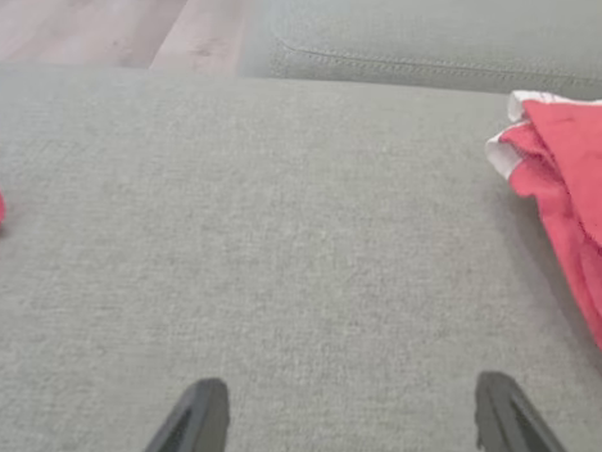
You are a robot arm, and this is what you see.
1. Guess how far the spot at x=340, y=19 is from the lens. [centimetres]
62.7cm
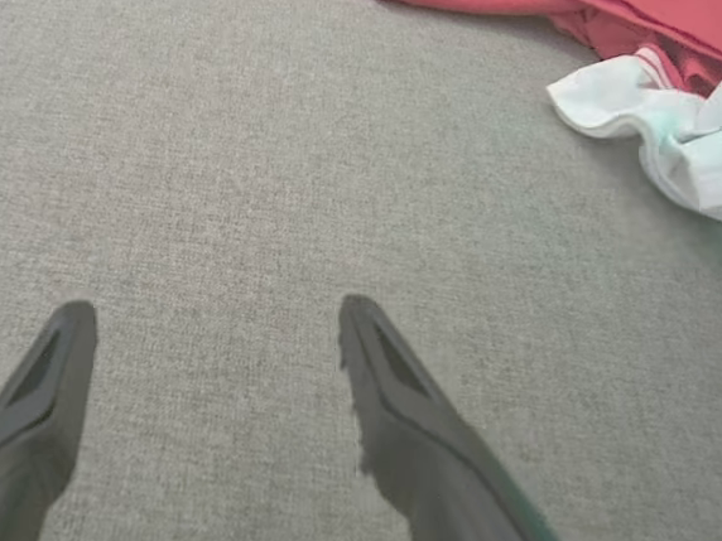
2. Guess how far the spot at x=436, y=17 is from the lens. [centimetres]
32.1cm
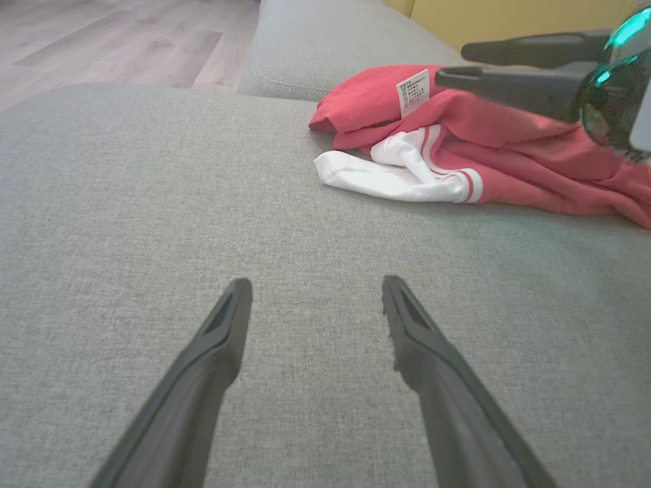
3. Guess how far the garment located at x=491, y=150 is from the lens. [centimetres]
25.8cm
